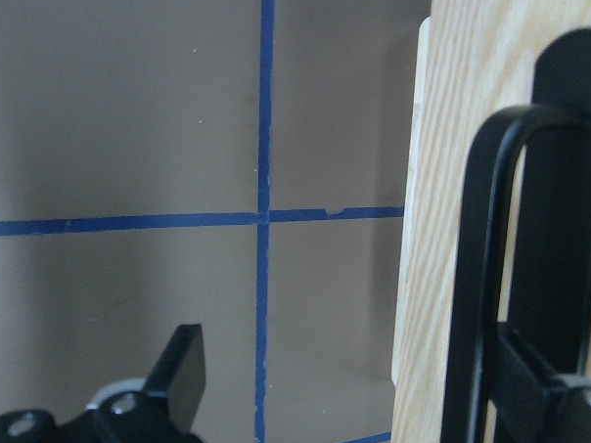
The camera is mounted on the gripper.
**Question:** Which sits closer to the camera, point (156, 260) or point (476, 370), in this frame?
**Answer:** Point (476, 370).

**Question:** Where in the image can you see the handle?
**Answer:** (475, 285)

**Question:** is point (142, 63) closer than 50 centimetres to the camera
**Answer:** Yes.

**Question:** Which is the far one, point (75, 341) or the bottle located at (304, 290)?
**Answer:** Bottle not visible.

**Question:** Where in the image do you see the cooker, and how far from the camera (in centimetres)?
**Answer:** Not found.

